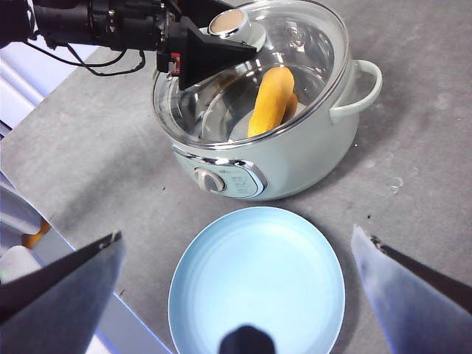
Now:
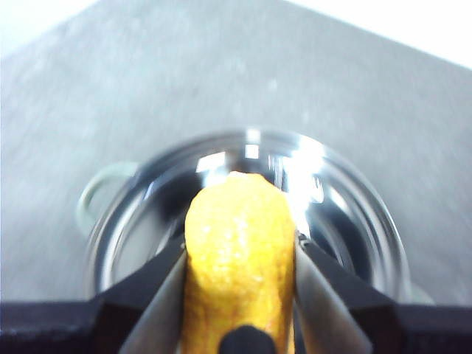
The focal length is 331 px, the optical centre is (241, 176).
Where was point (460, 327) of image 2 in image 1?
on the gripper
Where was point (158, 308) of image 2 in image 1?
on the gripper
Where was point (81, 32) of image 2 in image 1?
hidden
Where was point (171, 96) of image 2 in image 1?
hidden
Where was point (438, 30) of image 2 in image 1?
out of view
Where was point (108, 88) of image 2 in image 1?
hidden
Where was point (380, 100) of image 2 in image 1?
out of view
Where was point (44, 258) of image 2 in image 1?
[138, 147]
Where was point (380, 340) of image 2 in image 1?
on the gripper
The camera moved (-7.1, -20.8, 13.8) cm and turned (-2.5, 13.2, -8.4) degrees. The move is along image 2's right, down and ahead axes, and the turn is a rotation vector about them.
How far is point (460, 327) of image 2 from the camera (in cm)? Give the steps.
In image 1: it moves with the camera, so can't triangulate
Depth by eye ≈ 5.5 cm
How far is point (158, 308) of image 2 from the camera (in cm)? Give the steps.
In image 1: it moves with the camera, so can't triangulate
Depth by eye ≈ 9.0 cm
